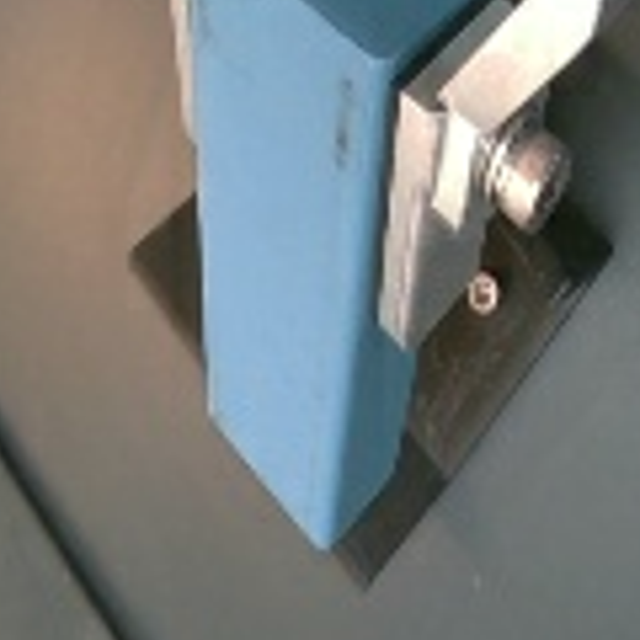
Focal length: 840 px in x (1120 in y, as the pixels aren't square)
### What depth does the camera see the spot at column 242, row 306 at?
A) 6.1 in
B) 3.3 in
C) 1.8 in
A

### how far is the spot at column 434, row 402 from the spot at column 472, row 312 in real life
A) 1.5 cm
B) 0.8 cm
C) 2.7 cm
C

